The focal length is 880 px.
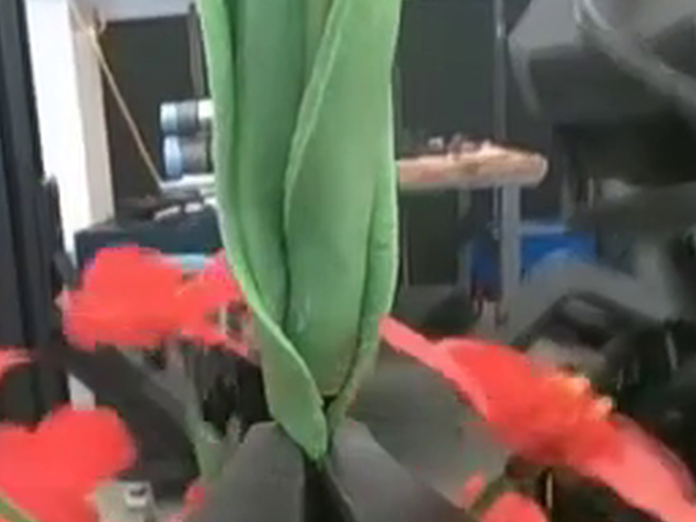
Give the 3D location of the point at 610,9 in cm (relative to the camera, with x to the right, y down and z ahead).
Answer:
(7.5, -7.3, 27.2)

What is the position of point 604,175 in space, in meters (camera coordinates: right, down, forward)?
(0.078, -0.026, 0.288)

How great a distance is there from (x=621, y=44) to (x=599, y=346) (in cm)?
8.7

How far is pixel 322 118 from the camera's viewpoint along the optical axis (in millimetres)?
95

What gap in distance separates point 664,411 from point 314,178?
175 mm

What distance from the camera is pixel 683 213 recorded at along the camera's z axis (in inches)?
10.93

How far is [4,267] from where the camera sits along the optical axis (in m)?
0.40

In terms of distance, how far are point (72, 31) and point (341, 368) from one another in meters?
4.49

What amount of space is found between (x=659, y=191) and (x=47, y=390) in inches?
11.10

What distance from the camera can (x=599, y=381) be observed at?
247 millimetres

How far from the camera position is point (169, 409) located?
0.42 metres

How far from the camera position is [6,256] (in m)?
0.40

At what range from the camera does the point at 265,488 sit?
84 mm

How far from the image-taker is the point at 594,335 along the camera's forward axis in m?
0.24

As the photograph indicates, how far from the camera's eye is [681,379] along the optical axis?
0.790 feet

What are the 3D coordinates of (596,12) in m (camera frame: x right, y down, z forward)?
(0.071, -0.072, 0.272)
